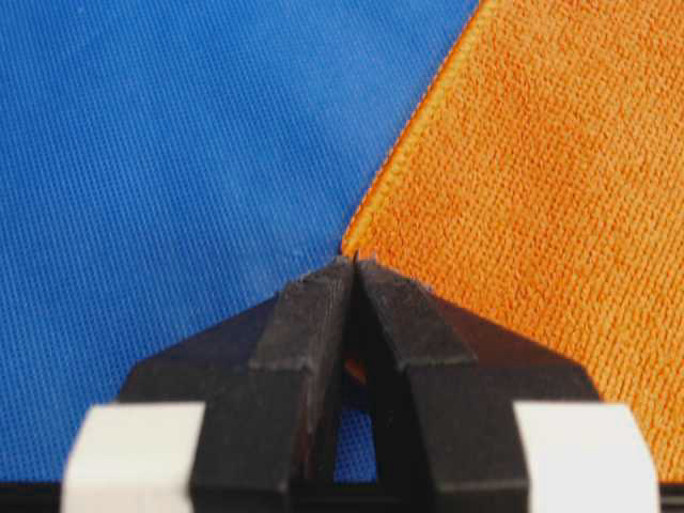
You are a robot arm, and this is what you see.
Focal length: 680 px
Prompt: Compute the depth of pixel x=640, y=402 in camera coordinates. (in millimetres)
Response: Its depth is about 154 mm.

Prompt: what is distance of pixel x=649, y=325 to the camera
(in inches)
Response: Depth: 6.3 in.

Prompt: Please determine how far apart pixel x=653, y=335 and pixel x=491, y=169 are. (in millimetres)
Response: Close to 55 mm.

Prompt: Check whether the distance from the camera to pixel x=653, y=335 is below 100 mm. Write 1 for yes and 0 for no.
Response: 0

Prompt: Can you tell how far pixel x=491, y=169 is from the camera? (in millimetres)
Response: Roughly 170 mm.

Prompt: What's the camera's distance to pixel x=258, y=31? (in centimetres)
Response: That's 18.6 cm.

